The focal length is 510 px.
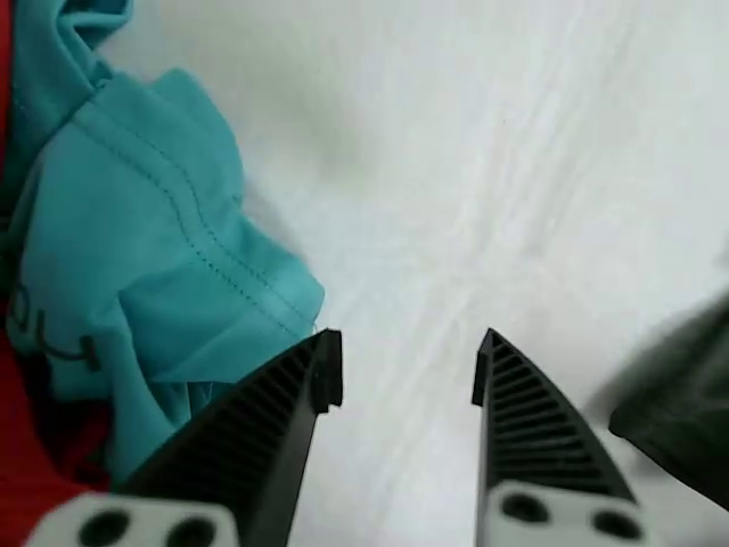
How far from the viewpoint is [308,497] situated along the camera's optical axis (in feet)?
0.70

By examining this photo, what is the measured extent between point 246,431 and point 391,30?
117mm

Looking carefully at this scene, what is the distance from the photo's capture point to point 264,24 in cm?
14.9

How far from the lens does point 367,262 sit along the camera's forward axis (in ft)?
0.57

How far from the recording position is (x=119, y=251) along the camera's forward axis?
12.3 centimetres

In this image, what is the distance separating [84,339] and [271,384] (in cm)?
5.1

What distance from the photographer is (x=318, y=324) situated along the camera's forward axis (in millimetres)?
184

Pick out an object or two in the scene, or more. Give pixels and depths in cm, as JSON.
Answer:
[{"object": "bunched teal shirt", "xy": [138, 227], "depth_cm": 12.4}]

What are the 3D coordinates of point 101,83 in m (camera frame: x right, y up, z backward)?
(-0.065, 0.047, -0.128)

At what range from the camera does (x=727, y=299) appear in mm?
180

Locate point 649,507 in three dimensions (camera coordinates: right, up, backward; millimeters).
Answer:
(119, -97, -214)

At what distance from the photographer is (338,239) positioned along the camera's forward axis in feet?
0.56

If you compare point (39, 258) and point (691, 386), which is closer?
point (39, 258)

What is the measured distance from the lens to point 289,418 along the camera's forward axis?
100mm

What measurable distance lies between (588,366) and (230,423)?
5.60 inches

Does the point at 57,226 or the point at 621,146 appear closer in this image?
the point at 57,226

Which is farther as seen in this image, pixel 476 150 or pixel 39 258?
pixel 476 150

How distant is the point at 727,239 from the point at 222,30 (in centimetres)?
17.4
